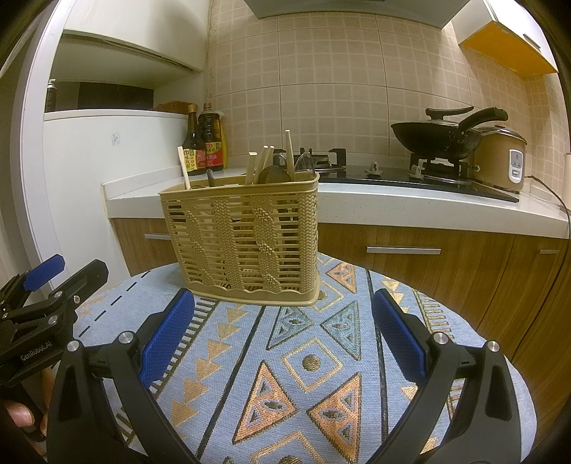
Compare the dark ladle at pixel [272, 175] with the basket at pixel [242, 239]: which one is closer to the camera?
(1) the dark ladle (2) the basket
1
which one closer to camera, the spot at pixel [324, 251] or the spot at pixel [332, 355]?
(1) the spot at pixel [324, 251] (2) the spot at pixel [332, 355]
2
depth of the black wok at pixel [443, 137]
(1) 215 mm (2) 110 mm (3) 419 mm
3
